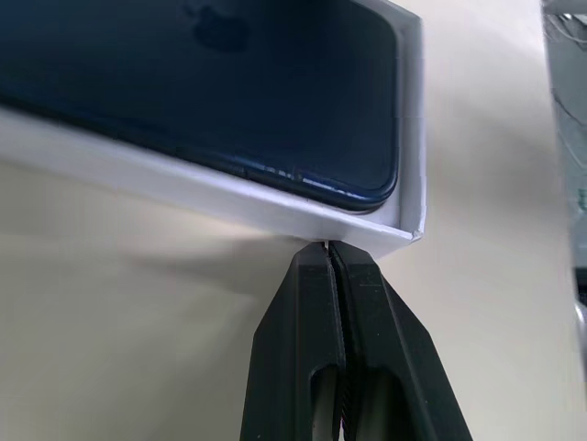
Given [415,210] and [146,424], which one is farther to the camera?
[415,210]

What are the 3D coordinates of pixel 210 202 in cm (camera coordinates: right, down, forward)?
(-2.1, -0.5, 9.2)

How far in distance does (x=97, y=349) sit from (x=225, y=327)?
28 mm

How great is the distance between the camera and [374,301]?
0.067 metres

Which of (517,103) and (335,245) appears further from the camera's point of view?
(517,103)

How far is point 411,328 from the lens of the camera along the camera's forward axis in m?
0.065

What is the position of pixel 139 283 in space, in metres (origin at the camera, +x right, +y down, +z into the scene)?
(-0.037, 0.014, 0.086)

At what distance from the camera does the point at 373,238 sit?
0.093 meters

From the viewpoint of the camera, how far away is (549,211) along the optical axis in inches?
6.34

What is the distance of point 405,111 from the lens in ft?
0.404

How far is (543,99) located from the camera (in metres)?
0.195

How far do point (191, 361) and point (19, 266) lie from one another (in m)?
0.043

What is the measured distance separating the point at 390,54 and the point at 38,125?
0.367 ft

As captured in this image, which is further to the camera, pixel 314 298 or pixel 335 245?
pixel 335 245

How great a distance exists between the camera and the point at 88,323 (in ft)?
0.263

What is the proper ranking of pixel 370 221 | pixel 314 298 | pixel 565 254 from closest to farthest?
1. pixel 314 298
2. pixel 370 221
3. pixel 565 254

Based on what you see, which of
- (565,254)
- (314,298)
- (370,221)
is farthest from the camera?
(565,254)

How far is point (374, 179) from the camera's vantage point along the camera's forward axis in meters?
0.100

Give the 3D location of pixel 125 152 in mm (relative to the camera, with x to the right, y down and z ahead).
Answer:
(-38, -16, 81)

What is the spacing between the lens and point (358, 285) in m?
0.071

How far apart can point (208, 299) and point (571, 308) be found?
0.474ft

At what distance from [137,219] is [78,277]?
1.9 cm
